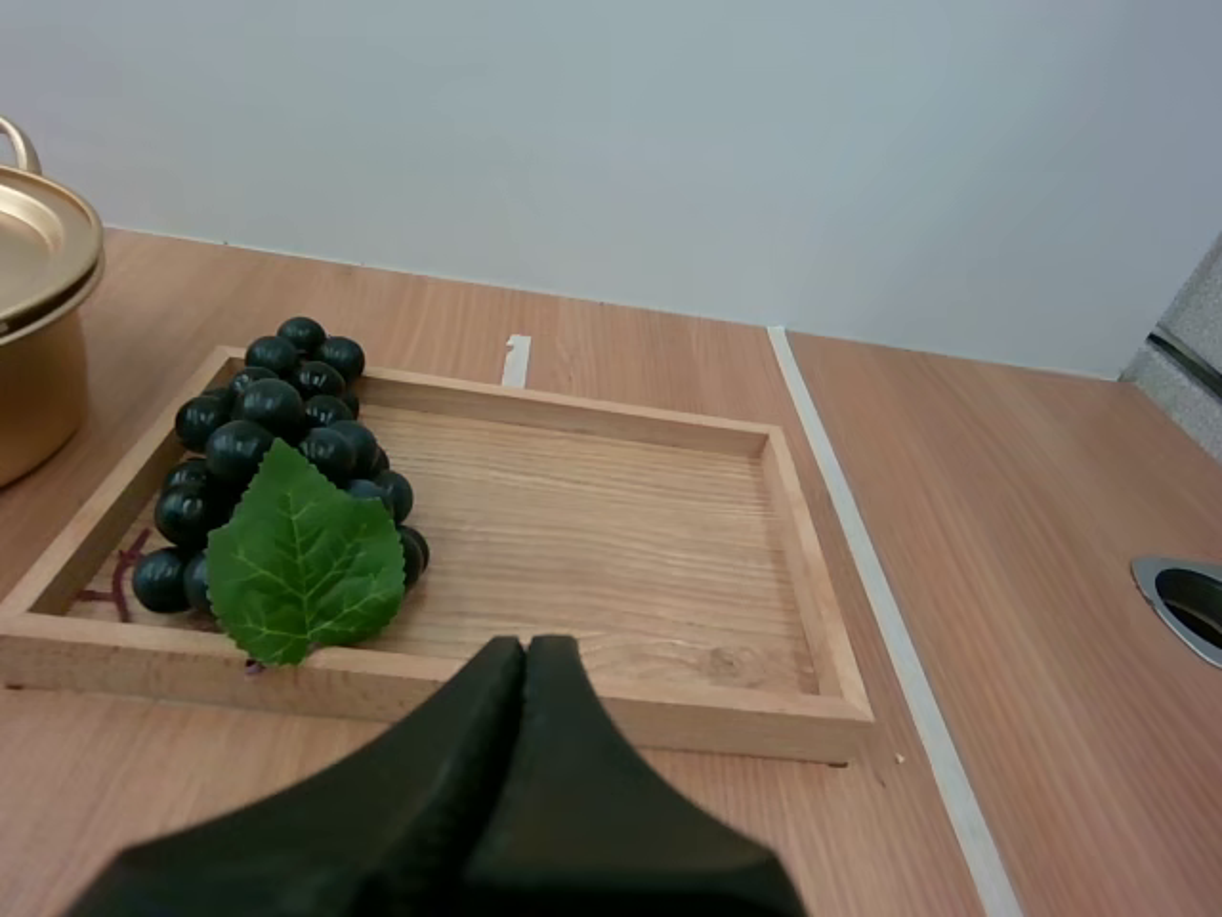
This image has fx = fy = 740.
required jaw opening for the green leaf ... 54 mm
closer to viewer the round metal grommet vs the green leaf ... The green leaf
the wooden tray depth (from camera) ... 294 mm
